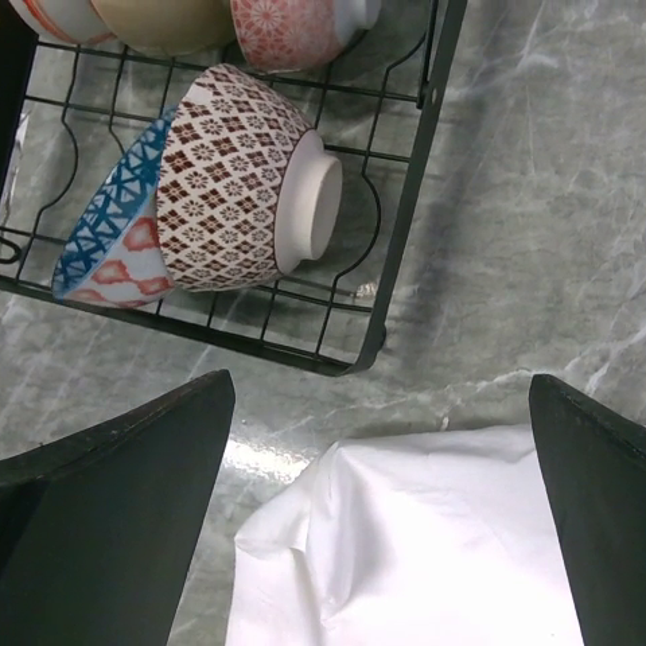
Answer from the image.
Are you pointing at the brown-patterned bowl @ <249, 181> closely enough that the miss is under 32mm?
(1) Yes
(2) No

2

Estimate how much forward motion is left before the fingertips draw level with the rack @ <319, 322>.
(1) 471mm
(2) 70mm
(3) 249mm
(4) 132mm

4

you're the gripper. is the white cloth @ <408, 539> less than 81mm from your fingertips?
(1) No
(2) Yes

1

